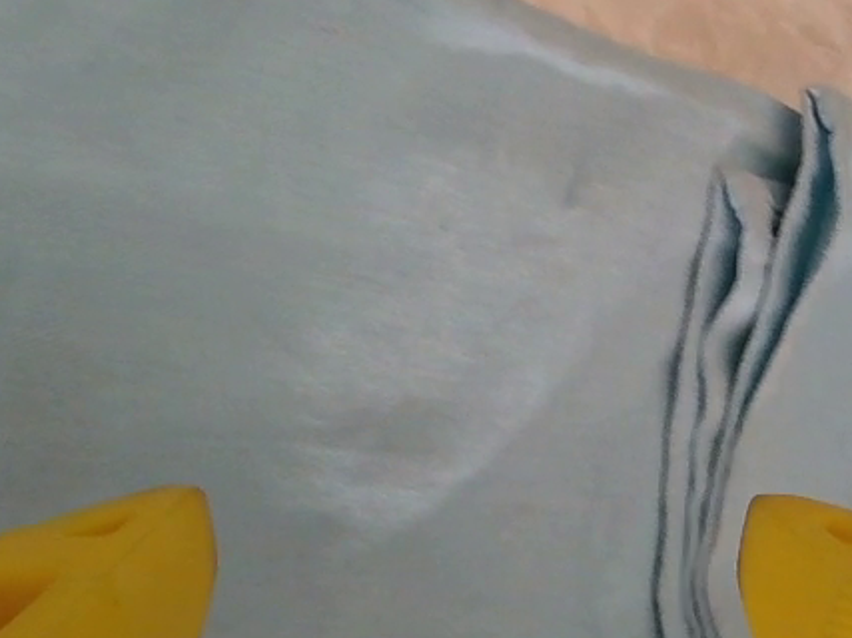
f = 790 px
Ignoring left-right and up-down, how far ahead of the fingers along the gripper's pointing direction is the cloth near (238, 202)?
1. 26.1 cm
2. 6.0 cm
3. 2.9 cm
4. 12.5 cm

4. 12.5 cm

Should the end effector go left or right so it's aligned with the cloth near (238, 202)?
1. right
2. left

2. left

